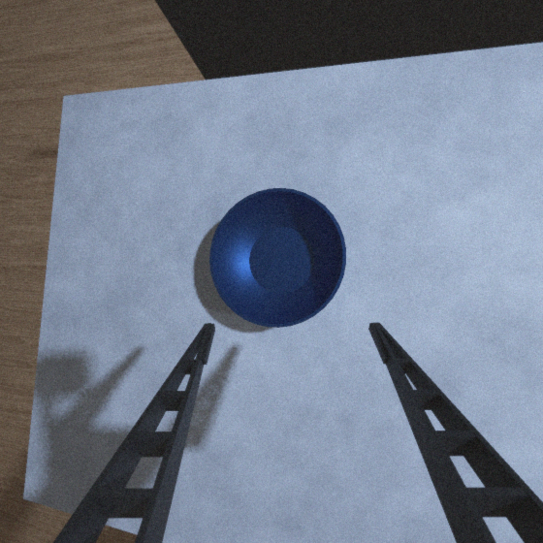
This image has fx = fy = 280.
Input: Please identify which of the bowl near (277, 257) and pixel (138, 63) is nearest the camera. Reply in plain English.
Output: The bowl near (277, 257) is nearer the lens.
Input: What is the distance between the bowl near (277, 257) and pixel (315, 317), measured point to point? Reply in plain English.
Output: Around 2.8 inches, point to point.
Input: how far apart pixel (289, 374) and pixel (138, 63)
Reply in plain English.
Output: I get 56.7 inches.
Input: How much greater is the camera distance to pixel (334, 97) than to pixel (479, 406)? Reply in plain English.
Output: Looks like 1.7 inches.
